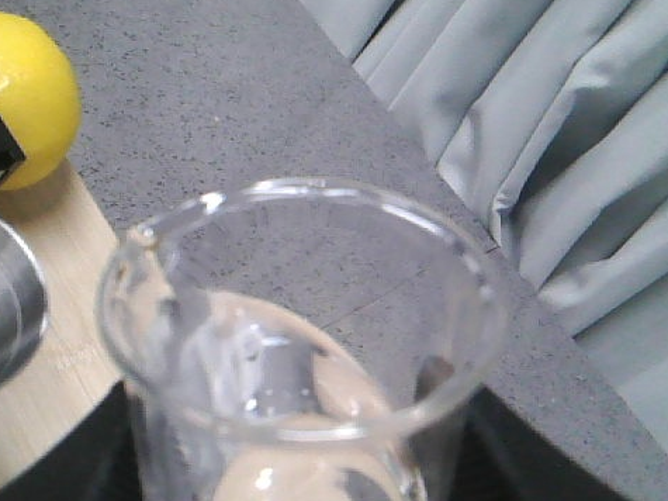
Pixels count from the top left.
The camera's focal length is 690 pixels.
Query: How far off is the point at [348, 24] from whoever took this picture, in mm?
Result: approximately 591 millimeters
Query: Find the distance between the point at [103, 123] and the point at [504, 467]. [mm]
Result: approximately 337 millimeters
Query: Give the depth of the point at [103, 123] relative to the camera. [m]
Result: approximately 0.370 meters
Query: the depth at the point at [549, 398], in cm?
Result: approximately 46.0 centimeters
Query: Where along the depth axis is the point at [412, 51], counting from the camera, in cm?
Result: approximately 55.5 centimeters
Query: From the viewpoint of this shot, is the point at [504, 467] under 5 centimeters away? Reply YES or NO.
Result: NO
